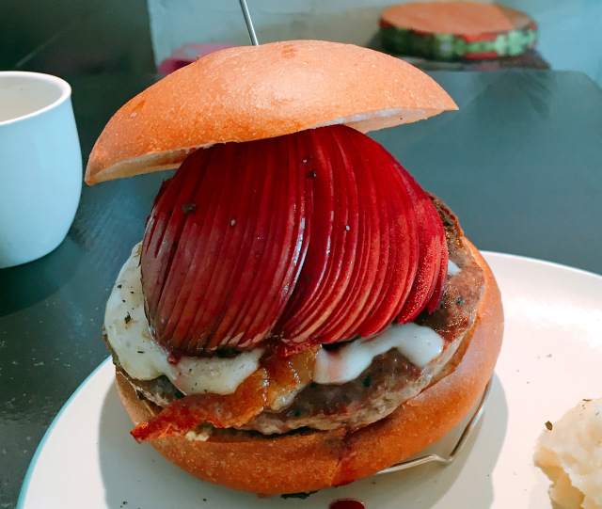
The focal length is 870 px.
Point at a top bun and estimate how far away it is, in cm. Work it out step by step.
Pixel: (261, 103)
Edges: (100, 136), (433, 80)
Size in the image = sqrt((433 - 100)^2 + (136 - 80)^2) = 338 px
True size ≈ 10.0 cm
Depth = focal length * true size / size in the image = 870 * 10.0 / 338 = 25.7 cm
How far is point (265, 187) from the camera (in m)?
0.26
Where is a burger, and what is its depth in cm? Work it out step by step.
Pixel: (293, 274)
Edges: (251, 48), (330, 485)
Size in the image = sqrt((330 - 251)^2 + (485 - 48)^2) = 444 px
True size ≈ 13.6 cm
Depth = focal length * true size / size in the image = 870 * 13.6 / 444 = 26.6 cm
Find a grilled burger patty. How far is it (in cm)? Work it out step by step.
Pixel: (382, 369)
Edges: (159, 405), (483, 284)
Size in the image = sqrt((483 - 159)^2 + (405 - 284)^2) = 346 px
True size ≈ 10.7 cm
Depth = focal length * true size / size in the image = 870 * 10.7 / 346 = 26.9 cm
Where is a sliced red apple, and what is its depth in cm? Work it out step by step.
Pixel: (289, 245)
Edges: (142, 267), (441, 225)
Size in the image = sqrt((441 - 142)^2 + (267 - 225)^2) = 302 px
True size ≈ 9.2 cm
Depth = focal length * true size / size in the image = 870 * 9.2 / 302 = 26.5 cm
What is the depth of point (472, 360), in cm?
28.8
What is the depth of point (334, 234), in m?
0.26
